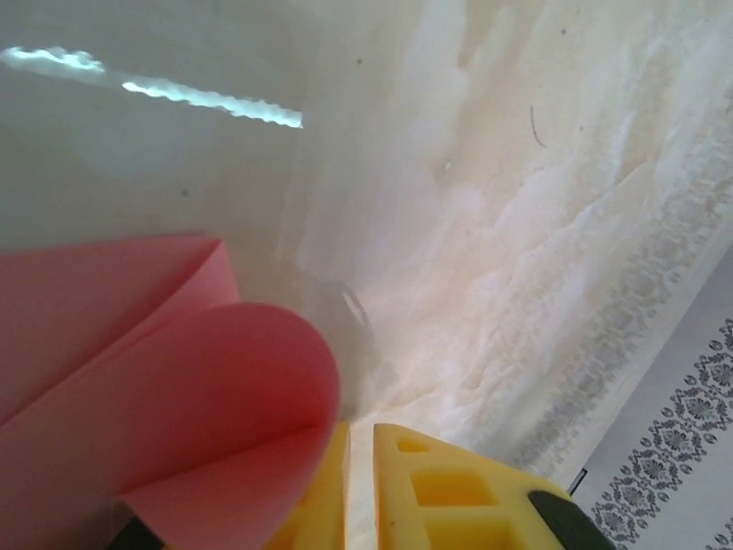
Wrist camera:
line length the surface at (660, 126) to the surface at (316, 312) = 0.130 metres
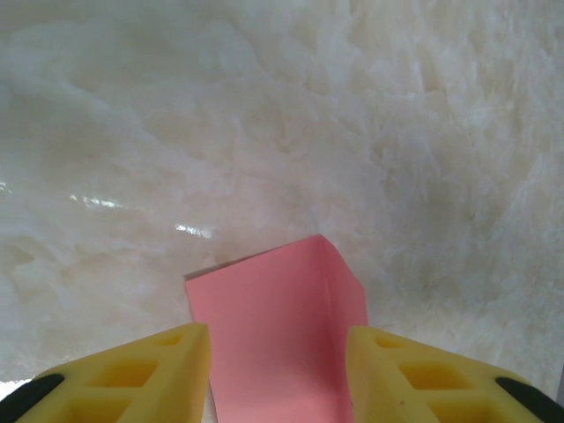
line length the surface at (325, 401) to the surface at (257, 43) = 0.254 metres
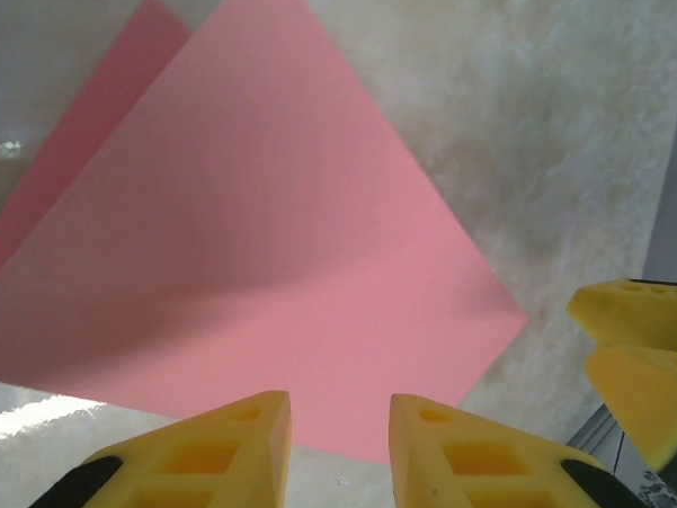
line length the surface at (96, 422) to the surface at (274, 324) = 0.056 metres
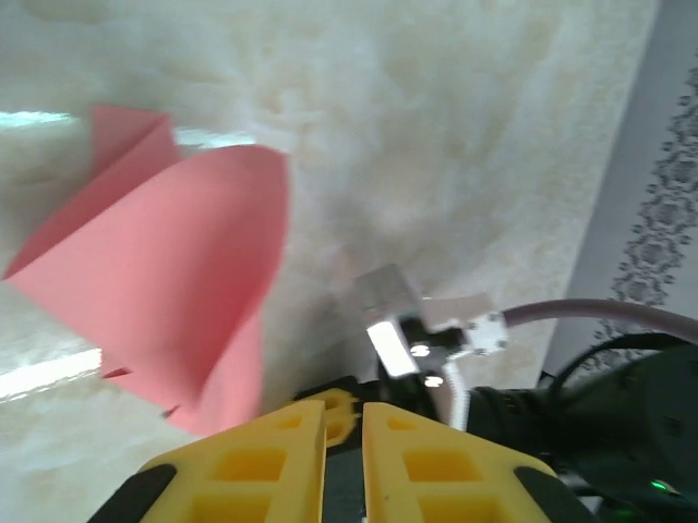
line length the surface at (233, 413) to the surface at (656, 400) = 0.164 metres
